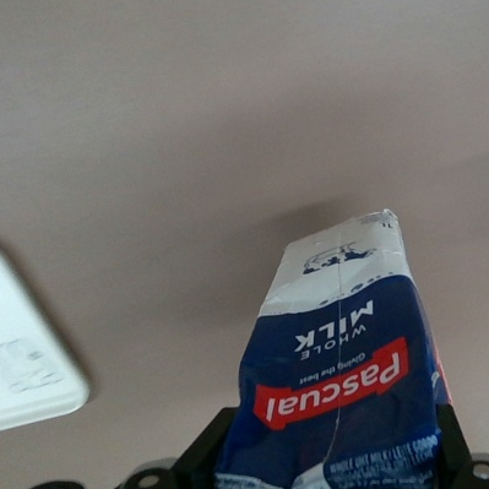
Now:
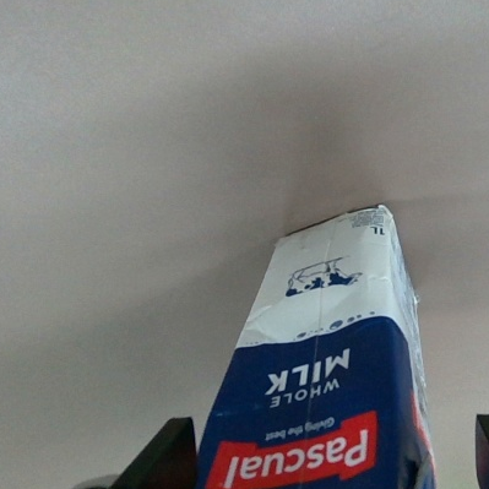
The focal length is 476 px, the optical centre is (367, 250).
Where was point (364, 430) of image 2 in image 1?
moved
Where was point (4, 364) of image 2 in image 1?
[228, 301]
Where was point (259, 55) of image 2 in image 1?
[452, 96]
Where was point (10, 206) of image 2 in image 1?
[267, 186]
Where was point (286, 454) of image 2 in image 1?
moved
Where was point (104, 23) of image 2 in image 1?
[361, 73]
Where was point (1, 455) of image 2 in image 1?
[204, 374]
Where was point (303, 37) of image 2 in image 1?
[482, 87]
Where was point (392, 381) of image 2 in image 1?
moved
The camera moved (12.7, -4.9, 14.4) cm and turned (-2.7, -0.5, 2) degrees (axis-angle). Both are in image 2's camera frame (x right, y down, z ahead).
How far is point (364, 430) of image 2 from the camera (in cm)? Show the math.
In image 1: it moved, so can't triangulate
Depth by eye ≈ 13.2 cm
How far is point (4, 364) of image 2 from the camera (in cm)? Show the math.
In image 1: (228, 301)
Lens distortion: small
Corrected for the turn = (228, 301) rotated by (2.7, 0.5, -2) degrees = (235, 283)
Parallax in x = 235 - 4 = 231 px
Pixels from centre = 235 - 367 = -132 px
Depth = (focal length · move right - pixels from centre · move ahead) / parallax = (476 · 12.7 - (-132) · 14.4) / 231 = (6045.2 - (-1900.8)) / 231 = 7946 / 231 = 34.4 cm
